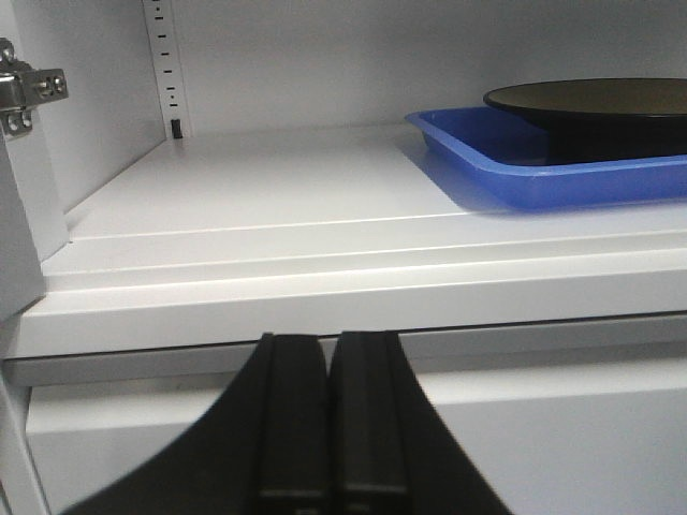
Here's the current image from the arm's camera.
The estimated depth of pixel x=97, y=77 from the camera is 440 millimeters.
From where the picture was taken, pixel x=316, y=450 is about 76 millimeters away.
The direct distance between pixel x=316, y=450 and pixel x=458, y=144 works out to 330 millimeters.
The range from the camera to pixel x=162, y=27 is 620 millimeters.
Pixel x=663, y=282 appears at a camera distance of 260 millimeters.
